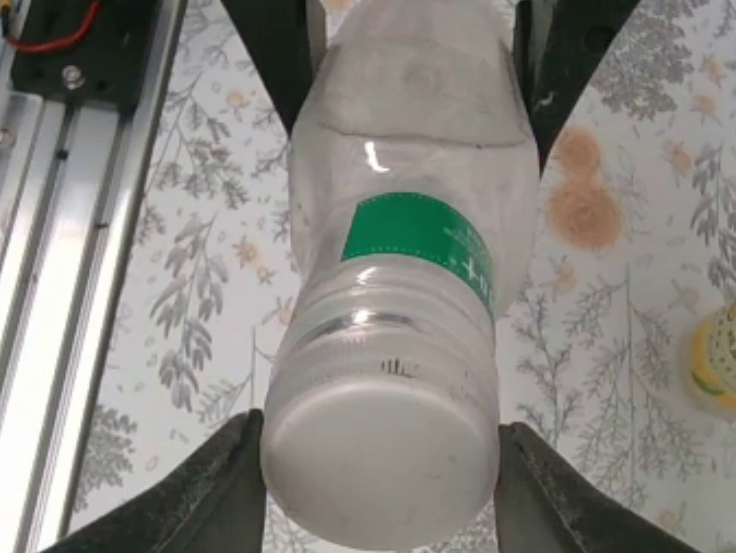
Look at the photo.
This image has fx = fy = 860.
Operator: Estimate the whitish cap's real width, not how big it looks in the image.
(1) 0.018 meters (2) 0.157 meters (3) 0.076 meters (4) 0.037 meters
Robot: (4) 0.037 meters
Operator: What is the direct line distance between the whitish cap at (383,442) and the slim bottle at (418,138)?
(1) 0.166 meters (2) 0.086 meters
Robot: (2) 0.086 meters
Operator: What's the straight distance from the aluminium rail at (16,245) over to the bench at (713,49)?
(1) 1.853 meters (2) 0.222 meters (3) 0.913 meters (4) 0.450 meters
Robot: (4) 0.450 meters
